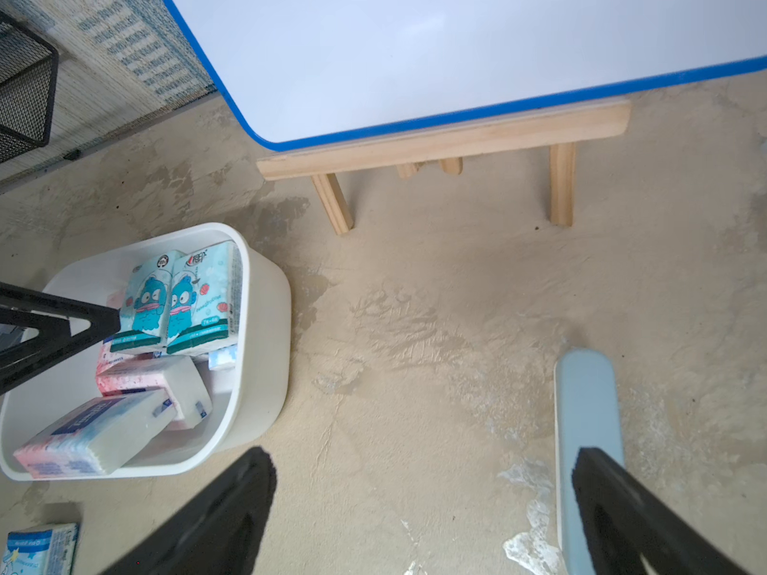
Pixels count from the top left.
From the camera's view, to sweep the tissue packet @ (205, 288) away from the gripper, do you sweep to the left? Return JSON. Answer: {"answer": "yes"}
If one arm comes in from the left edge of the photo and another from the right, which arm is nearer to the tissue packet @ (205, 288), right or left? Return JSON. Answer: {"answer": "left"}
